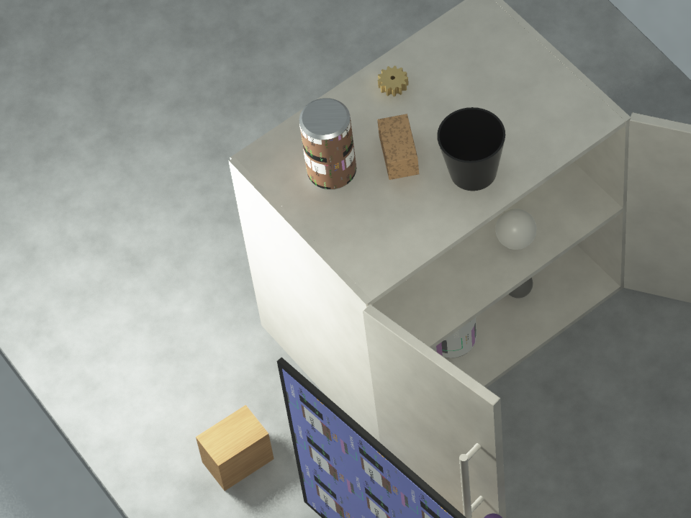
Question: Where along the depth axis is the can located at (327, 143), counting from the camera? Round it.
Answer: 3.2 metres

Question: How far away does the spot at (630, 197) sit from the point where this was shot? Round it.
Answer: 3.5 metres

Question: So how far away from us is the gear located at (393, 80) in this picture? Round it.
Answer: 3.4 metres

